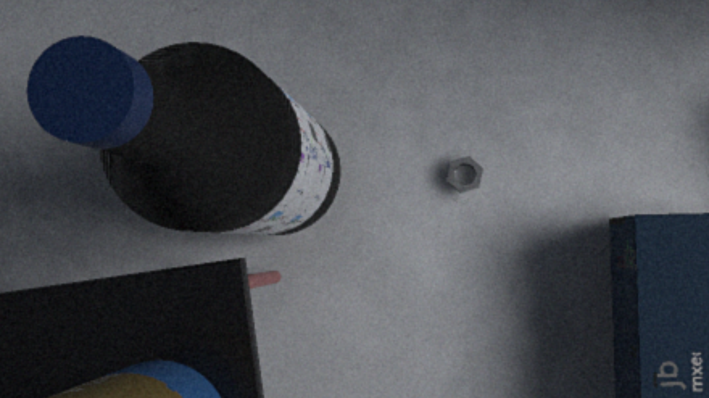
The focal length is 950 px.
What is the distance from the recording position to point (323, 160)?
1.590ft

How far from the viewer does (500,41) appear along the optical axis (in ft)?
1.83

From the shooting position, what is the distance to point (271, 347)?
22.18 inches

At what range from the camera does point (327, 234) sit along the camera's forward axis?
56.3cm

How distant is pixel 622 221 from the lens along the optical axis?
504 mm

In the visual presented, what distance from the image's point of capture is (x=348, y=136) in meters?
0.56
